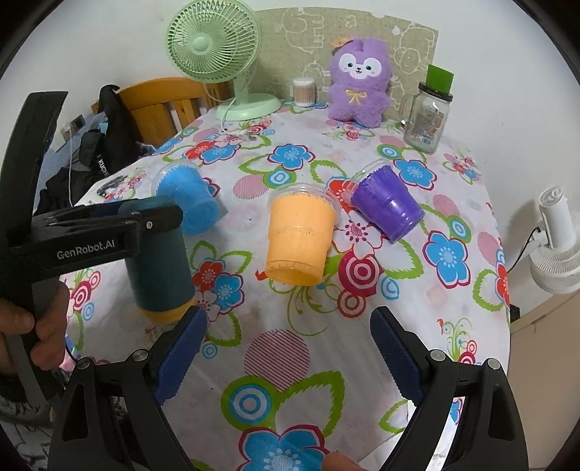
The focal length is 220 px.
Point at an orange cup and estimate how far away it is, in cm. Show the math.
Position in the image: (303, 210)
Endpoints: (268, 233), (332, 236)
Size in the image = √((332 − 268)² + (236 − 233)²) = 64 px
Physical size ≈ 5.9 cm
Distance = focal length × physical size ÷ size in the image = 220 × 5.9 ÷ 64 = 20.3 cm
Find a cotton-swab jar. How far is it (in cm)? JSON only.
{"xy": [303, 85], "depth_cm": 44.3}
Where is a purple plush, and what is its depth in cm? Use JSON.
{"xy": [361, 69], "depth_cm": 33.4}
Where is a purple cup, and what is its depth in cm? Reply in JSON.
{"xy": [379, 195], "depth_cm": 22.3}
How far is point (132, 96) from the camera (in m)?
0.602
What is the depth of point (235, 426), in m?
0.148
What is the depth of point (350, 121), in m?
0.440
